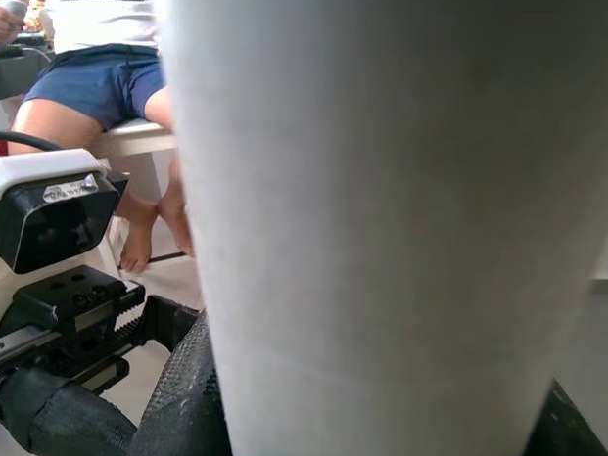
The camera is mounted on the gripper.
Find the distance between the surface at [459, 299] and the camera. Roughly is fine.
Depth: 0.05 meters.
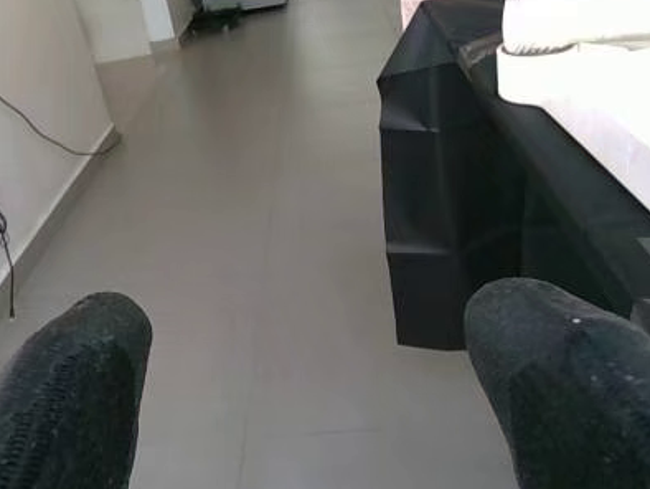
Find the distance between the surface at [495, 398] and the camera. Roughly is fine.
Depth: 0.09 meters.
